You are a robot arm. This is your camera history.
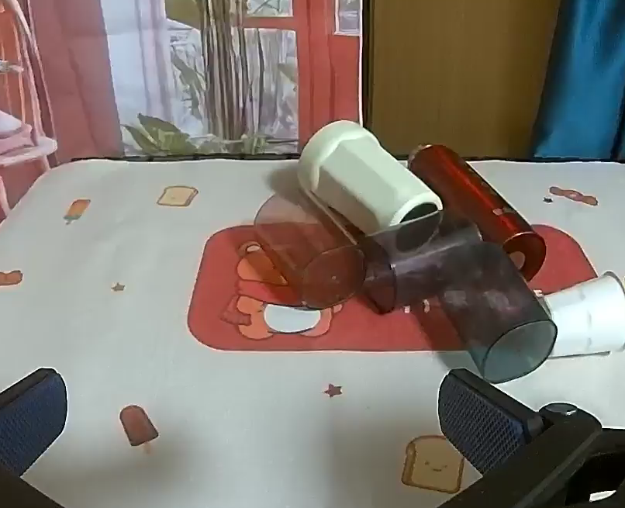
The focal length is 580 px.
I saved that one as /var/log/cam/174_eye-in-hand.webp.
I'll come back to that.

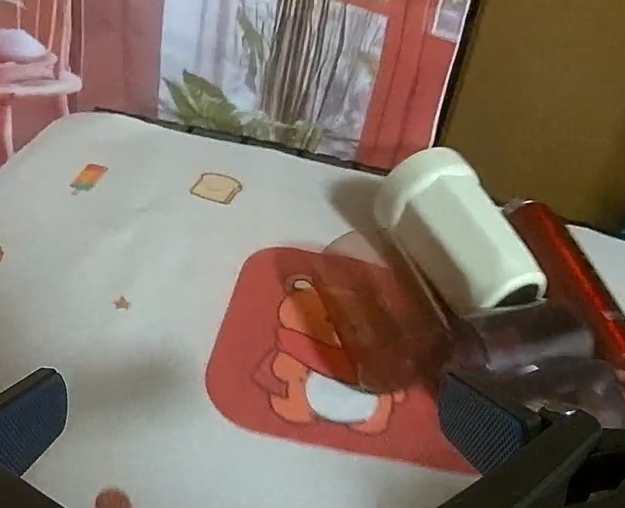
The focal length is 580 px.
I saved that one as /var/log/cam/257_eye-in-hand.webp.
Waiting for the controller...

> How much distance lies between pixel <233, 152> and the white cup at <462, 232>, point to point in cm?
About 25.7 cm, straight-line.
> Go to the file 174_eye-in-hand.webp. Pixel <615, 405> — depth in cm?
I'd estimate 39.3 cm.
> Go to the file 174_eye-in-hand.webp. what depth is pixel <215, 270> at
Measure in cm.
Looks like 52.7 cm.
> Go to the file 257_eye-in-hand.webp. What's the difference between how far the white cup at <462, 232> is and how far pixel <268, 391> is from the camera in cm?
Just about 6.0 cm.
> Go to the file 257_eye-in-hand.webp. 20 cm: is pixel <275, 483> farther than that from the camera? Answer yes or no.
yes
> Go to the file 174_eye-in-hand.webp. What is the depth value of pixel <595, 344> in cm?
Around 41.2 cm.
